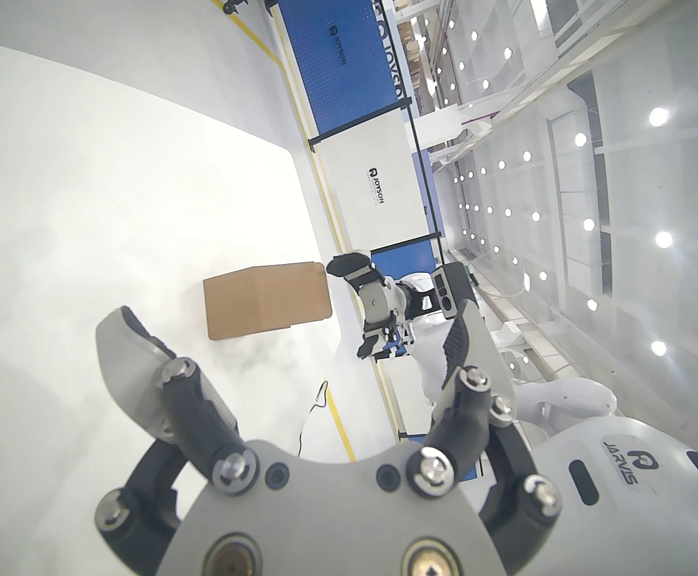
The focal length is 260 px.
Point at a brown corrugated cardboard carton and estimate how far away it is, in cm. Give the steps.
Location: (260, 299)
Edge pixels: (260, 266), (271, 329)
Apparent size = sqrt((271 - 260)**2 + (329 - 266)**2) = 64 px
Physical size ~ 8.0 cm
Depth = focal length * physical size / apparent size = 260 * 8.0 / 64 = 32.5 cm
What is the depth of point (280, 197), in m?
0.61
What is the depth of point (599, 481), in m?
0.30
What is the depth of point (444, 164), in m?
6.22
